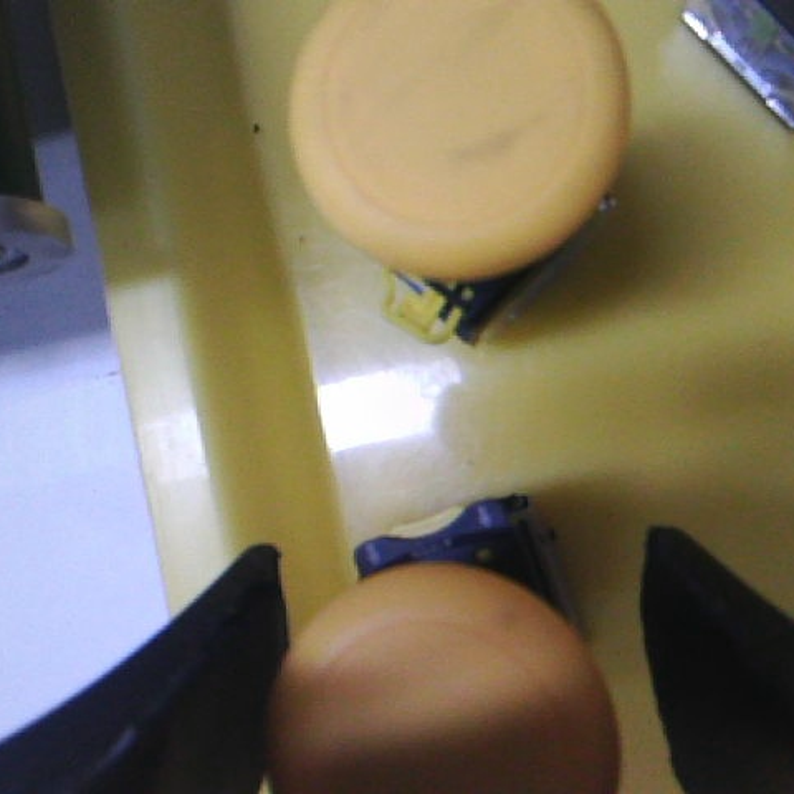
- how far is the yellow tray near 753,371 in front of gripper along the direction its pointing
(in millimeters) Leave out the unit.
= 52
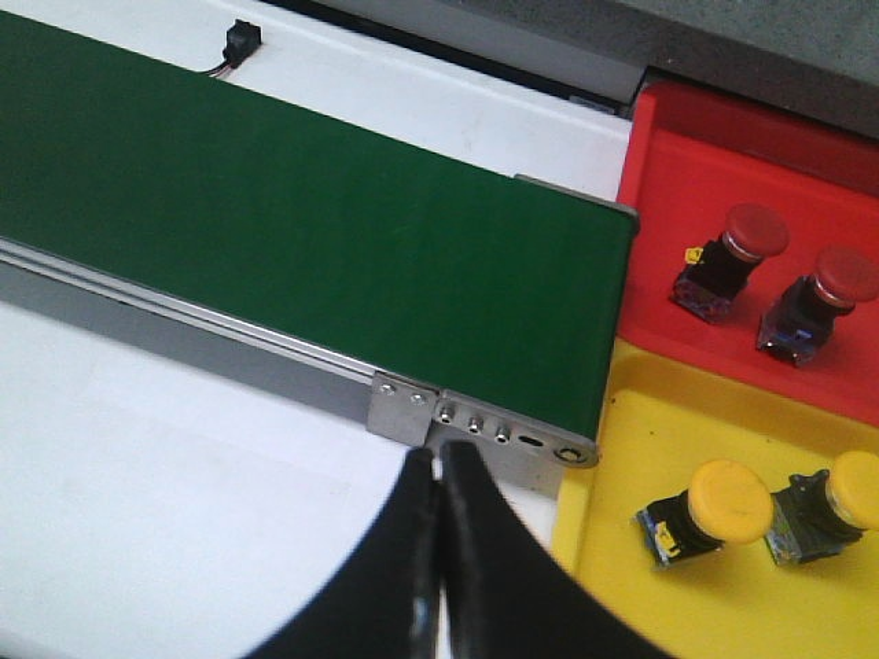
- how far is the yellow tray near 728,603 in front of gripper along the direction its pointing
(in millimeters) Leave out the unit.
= 177
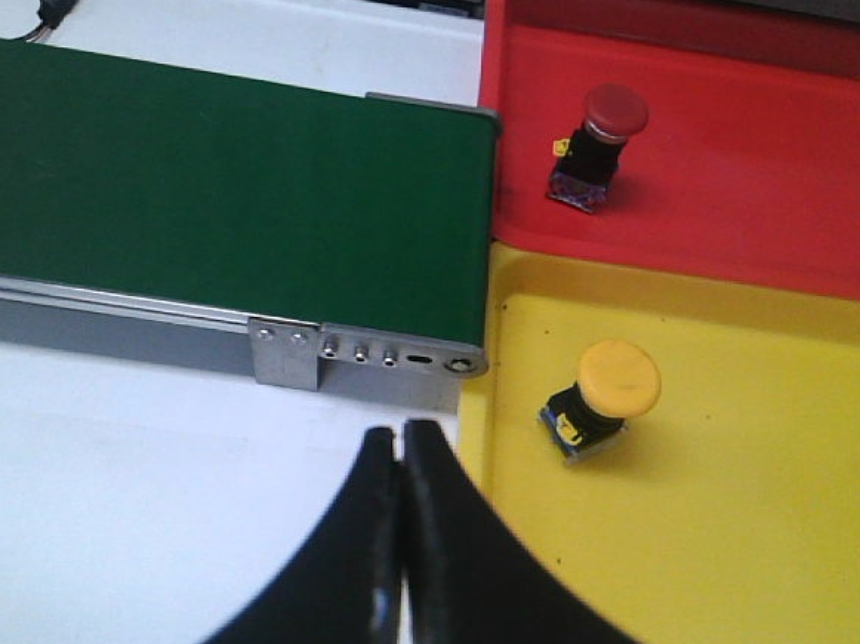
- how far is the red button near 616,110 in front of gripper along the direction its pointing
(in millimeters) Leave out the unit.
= 325
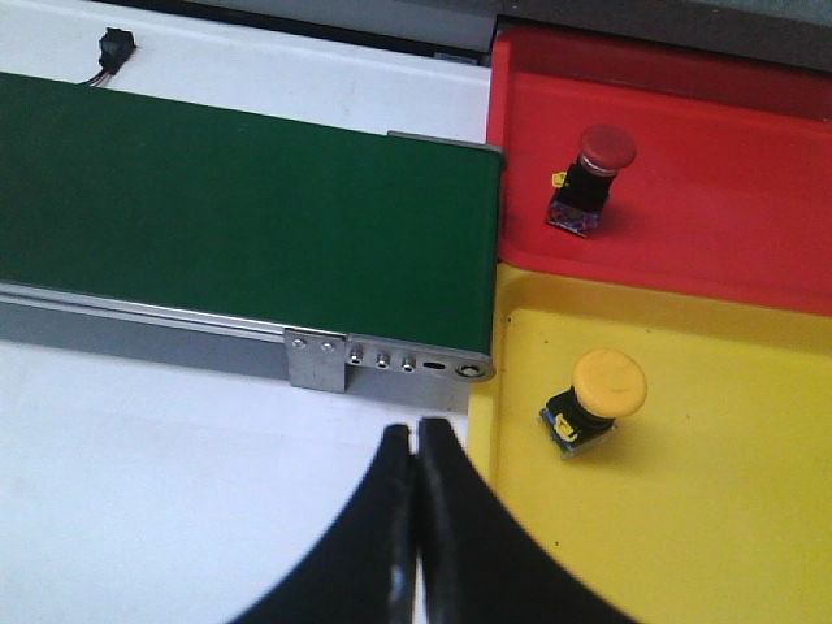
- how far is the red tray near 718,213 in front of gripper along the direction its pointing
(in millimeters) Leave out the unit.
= 385
